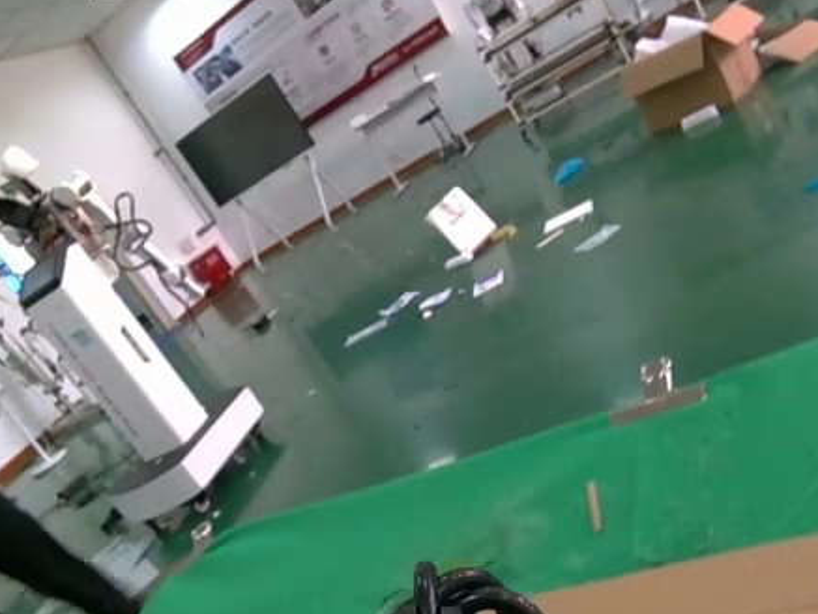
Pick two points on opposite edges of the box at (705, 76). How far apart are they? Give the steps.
Real span ~ 39.2 cm
Endpoints: (685, 39), (722, 106)
Span in pixels = sqrt((722 - 685)**2 + (106 - 39)**2) = 77 px
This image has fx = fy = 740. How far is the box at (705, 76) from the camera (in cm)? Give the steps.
Distance from the camera = focal length * real span / span in pixels = 740 * 39.2 / 77 = 376.7 cm
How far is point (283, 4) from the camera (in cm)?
713.1
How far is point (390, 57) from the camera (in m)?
7.148
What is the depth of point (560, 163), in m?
4.909
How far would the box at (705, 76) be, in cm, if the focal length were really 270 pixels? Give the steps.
Distance from the camera = focal length * real span / span in pixels = 270 * 39.2 / 77 = 137.5 cm
